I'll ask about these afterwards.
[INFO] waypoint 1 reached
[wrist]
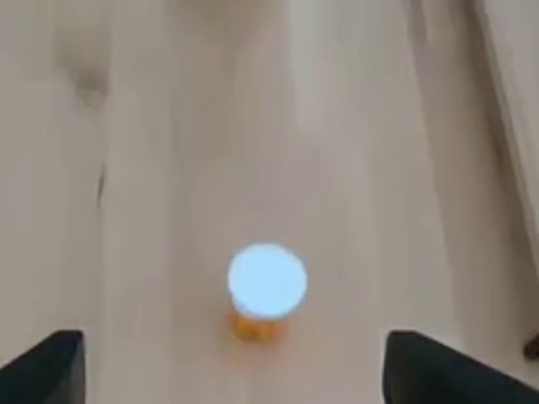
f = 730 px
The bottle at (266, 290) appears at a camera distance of 16.4 inches.
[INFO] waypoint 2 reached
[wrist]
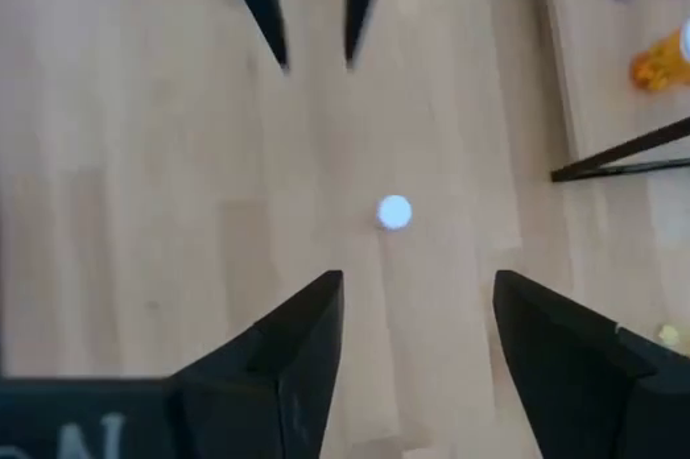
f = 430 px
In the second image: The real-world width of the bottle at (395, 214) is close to 1.1 inches.
